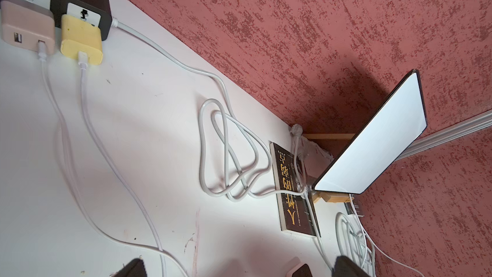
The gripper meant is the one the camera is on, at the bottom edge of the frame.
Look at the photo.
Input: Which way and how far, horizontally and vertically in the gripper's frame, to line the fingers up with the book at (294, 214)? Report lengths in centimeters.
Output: 12.5 right and 22.2 down
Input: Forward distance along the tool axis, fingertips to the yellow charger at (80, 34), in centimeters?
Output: 22.4
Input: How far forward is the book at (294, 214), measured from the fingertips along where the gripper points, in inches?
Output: 10.9
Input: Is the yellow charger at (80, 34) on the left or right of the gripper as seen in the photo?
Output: left
